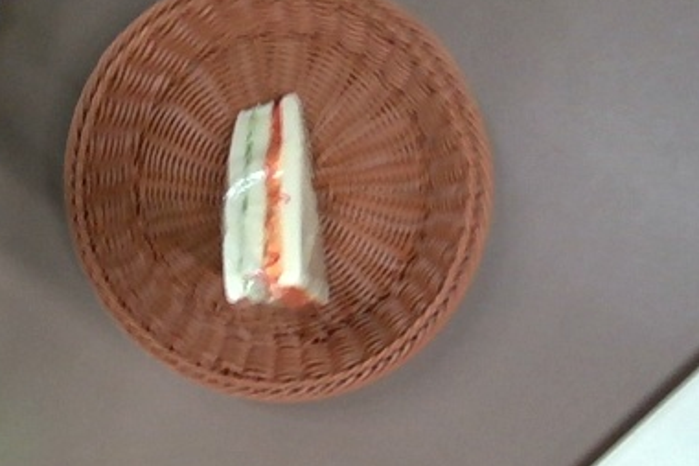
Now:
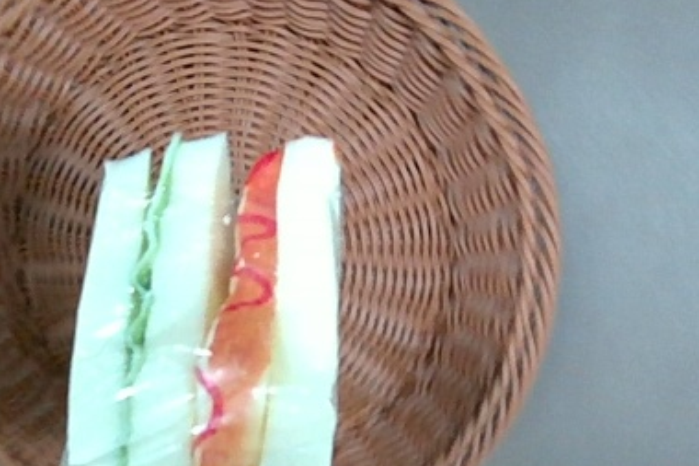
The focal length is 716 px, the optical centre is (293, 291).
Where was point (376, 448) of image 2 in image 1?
[358, 333]
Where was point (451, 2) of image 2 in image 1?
[442, 46]
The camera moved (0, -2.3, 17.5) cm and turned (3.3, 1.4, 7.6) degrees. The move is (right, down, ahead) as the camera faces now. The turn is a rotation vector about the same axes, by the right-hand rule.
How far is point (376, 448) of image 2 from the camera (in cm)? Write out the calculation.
Same point in image 1: (358, 333)
Lens distortion: small
Corrected for the turn = (358, 333) rotated by (-3.3, -1.4, -7.6) degrees = (348, 366)
Parallax in y = 366 − 448 = -82 px
Pixels from centre = 366 − 291 = 75 px
Depth = (focal length × move down − pixels from centre × move ahead) / parallax = (716 × (-2.3) − 75 × 17.5) / (-82) = (-1646.8 − 1312.5) / (-82) = -2959.3 / (-82) = 36.1 cm
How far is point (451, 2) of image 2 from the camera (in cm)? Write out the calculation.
Same point in image 1: (442, 46)
Lens distortion: small
Corrected for the turn = (442, 46) rotated by (-3.3, -1.4, -7.6) degrees = (391, 76)
Parallax in y = 76 − 2 = 74 px
Pixels from centre = 76 − 291 = -215 px
Depth = (focal length × move down − pixels from centre × move ahead) / parallax = (716 × (-2.3) − (-215) × 17.5) / 74 = (-1646.8 − (-3762.5)) / 74 = 2115.7 / 74 = 28.6 cm
